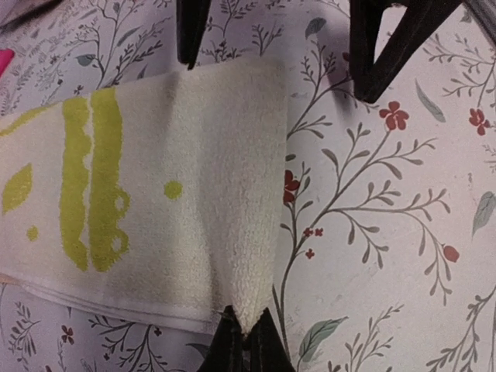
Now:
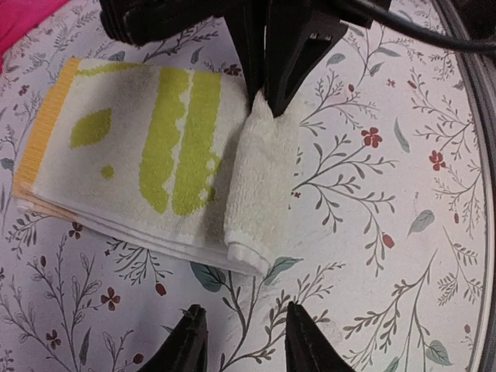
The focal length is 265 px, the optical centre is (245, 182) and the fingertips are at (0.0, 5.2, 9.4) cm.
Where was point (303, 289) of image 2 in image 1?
[355, 353]
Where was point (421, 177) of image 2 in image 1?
[469, 151]
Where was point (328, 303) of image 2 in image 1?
[390, 359]
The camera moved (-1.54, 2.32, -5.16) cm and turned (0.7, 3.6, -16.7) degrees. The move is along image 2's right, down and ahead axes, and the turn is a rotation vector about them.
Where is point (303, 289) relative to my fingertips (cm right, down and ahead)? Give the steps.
Match in image 1: (355, 353)
Lens distortion: too large to triangulate
Depth by eye ~ 14.6 cm
Right of the camera ~ 3.4 cm
Down from the camera ~ 6.4 cm
Offset = (right, down, depth) - fingertips = (3.4, 6.4, 14.6) - (0.0, 5.2, 9.4) = (3.4, 1.2, 5.2) cm
Between the fingers? no
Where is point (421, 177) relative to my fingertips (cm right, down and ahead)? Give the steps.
Match in image 1: (469, 151)
Lens distortion: too large to triangulate
Depth by eye ~ 17.1 cm
Right of the camera ~ 13.4 cm
Down from the camera ~ -0.3 cm
Offset = (right, down, depth) - fingertips = (13.4, -0.3, 17.1) - (0.0, 5.2, 9.4) = (13.4, -5.5, 7.7) cm
Between the fingers? no
